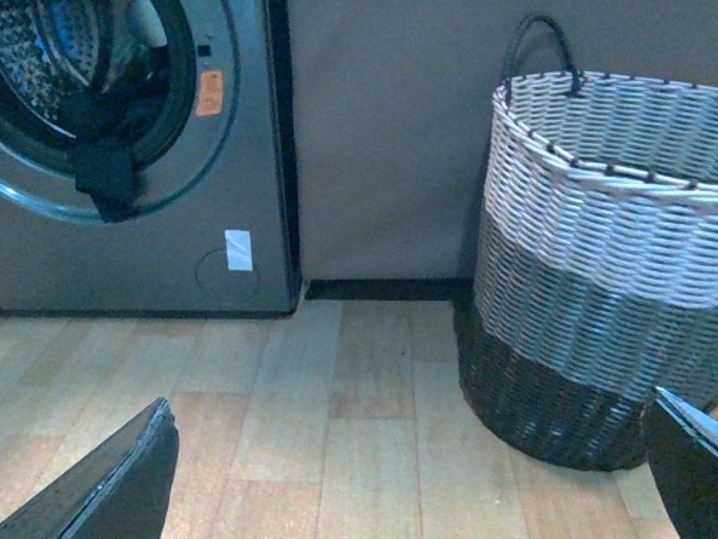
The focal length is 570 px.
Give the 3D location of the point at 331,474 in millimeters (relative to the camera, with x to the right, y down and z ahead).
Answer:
(-37, 274, 753)

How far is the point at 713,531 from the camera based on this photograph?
0.275ft

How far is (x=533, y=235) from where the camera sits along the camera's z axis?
2.105ft

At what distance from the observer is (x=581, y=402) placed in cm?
69.3

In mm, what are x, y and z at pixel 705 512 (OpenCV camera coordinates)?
(52, 37, 85)

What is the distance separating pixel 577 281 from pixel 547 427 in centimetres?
22.5

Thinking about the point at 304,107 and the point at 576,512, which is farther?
the point at 304,107

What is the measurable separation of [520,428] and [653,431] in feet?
2.370

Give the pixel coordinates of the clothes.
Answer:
(108, 174)

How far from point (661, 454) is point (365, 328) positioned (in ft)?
3.041

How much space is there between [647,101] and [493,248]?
338 millimetres

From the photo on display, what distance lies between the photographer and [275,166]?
0.867 meters

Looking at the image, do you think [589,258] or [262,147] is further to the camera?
[262,147]

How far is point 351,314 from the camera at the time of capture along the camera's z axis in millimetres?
1057

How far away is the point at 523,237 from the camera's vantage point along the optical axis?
0.655m

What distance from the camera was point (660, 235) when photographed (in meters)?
0.563

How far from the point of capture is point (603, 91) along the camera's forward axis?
80.9 cm

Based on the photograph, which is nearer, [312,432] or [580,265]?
[580,265]

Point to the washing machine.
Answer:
(108, 247)
